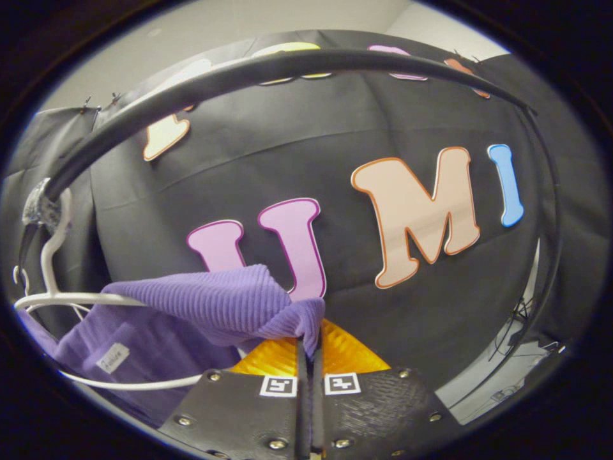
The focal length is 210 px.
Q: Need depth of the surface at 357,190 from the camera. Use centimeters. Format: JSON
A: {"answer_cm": 40.4}
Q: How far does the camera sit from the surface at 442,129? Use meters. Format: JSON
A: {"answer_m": 0.391}
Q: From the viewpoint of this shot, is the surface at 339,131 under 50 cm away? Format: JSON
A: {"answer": true}
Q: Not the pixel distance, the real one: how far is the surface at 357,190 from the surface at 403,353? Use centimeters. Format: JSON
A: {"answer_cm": 53.9}
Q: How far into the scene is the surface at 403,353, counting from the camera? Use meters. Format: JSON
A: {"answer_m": 0.452}
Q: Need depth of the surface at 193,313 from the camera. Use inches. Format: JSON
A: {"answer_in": 3.9}
